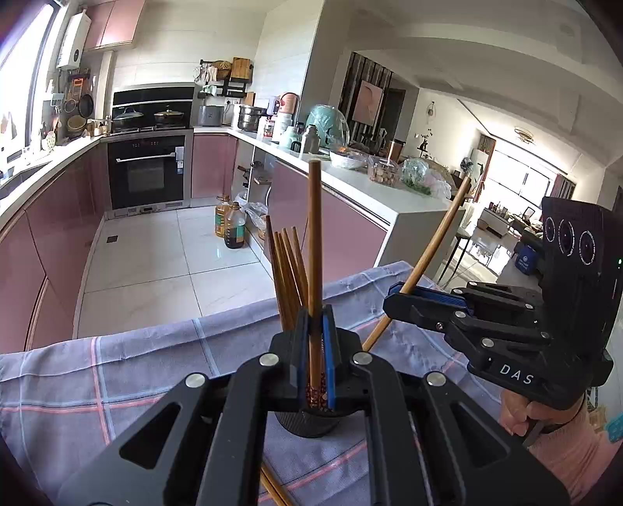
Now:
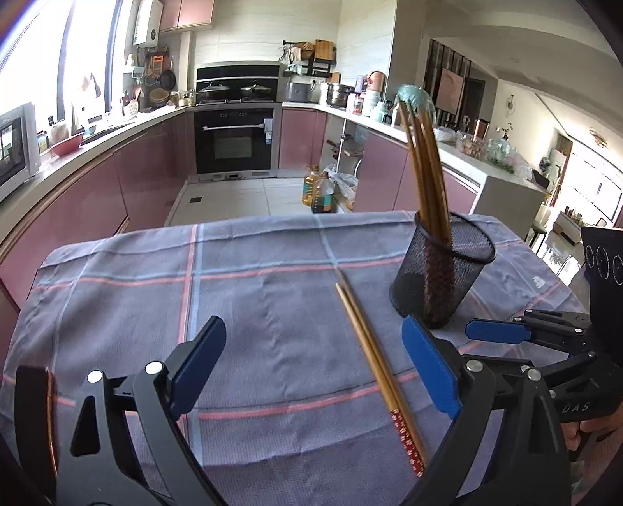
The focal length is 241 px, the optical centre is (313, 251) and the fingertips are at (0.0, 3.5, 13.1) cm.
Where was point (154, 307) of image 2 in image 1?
[84, 436]
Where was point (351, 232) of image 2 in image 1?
[235, 337]
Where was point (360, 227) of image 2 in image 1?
[244, 329]
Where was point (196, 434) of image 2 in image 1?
out of view
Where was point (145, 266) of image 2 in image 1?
[65, 391]
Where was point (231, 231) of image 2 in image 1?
[123, 351]
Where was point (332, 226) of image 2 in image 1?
[215, 334]
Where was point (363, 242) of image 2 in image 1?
[247, 347]
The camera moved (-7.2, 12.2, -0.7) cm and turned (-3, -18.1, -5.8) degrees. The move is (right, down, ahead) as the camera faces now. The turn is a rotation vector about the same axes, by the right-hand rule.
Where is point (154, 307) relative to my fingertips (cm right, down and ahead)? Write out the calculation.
Match in image 1: (84, 436)
Lens distortion: too large to triangulate
Estimated depth: about 19.9 cm
Right of the camera: about -16.0 cm
Down from the camera: about 5.6 cm
From the fingertips = (right, down, depth) - fingertips = (-16.0, 5.6, 19.9) - (0.0, 3.5, 13.1) = (-16.0, 2.1, 6.8) cm
Between the fingers? no
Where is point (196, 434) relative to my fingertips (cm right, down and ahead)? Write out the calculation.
Match in image 1: out of view, so can't triangulate
Estimated depth: about 11.7 cm
Right of the camera: about -8.2 cm
Down from the camera: about 12.9 cm
From the fingertips = (right, down, depth) - fingertips = (-8.2, 12.9, 11.7) - (0.0, 3.5, 13.1) = (-8.2, 9.4, -1.4) cm
Between the fingers? no
